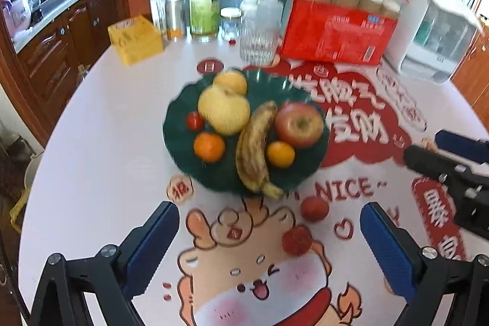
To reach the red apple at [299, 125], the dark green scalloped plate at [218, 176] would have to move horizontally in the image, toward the right.
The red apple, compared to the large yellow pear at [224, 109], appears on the right side in the image.
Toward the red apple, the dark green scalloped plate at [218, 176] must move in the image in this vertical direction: up.
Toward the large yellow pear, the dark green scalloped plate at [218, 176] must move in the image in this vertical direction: up.
